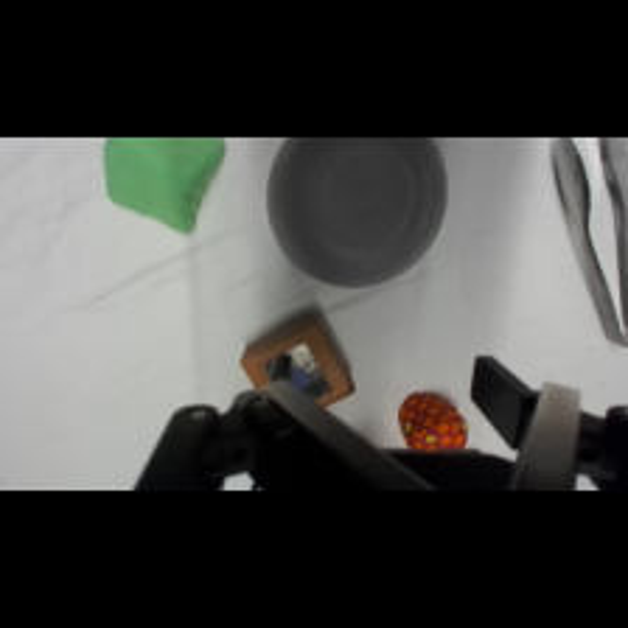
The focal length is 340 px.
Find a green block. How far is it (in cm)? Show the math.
Position in the image: (164, 178)
Opposite edges: (107, 185), (208, 185)
Apparent size = 208 - 107 = 101 px
Actual size ≈ 9.0 cm
Depth = focal length · actual size / apparent size = 340 · 9.0 / 101 = 30.3 cm
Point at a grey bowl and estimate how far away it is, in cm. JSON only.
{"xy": [357, 208], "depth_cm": 28.0}
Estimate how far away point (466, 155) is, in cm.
33.2
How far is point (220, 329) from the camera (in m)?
0.372
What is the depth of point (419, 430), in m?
0.361
